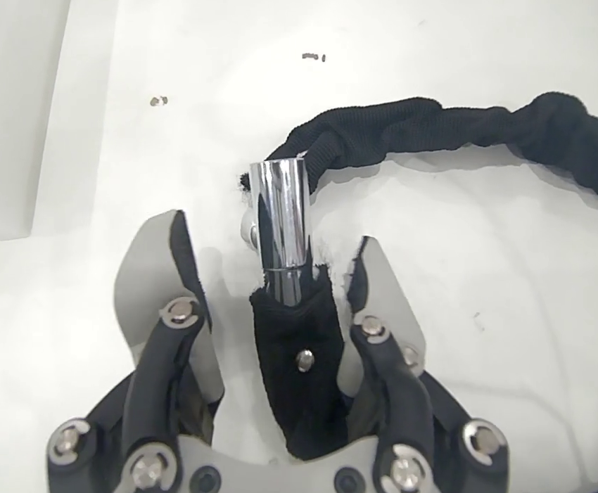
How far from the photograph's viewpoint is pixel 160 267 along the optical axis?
0.283ft

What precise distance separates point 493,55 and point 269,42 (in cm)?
10.8

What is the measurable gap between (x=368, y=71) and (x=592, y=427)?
16.8 centimetres

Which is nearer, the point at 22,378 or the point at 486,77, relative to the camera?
the point at 22,378

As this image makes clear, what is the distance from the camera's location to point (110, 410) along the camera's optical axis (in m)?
0.073

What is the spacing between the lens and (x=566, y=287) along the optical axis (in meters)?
0.126

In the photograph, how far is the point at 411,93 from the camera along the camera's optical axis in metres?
0.154

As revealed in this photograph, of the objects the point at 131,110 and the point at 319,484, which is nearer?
the point at 319,484

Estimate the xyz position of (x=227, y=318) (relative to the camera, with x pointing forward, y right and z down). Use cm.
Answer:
(13.4, -2.9, 2.9)

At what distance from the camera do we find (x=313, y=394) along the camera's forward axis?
4.08 inches

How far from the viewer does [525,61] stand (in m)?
0.155

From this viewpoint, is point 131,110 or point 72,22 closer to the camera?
point 131,110

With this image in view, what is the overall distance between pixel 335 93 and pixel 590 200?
11.5 cm

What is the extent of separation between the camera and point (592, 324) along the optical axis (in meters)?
0.122

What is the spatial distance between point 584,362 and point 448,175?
0.277 ft

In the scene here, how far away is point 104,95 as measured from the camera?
169 mm

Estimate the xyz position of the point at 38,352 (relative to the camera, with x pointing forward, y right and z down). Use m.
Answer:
(0.135, -0.111, 0.046)

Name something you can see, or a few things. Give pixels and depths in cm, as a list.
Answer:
- chrome cylinder (278,213): 11.2 cm
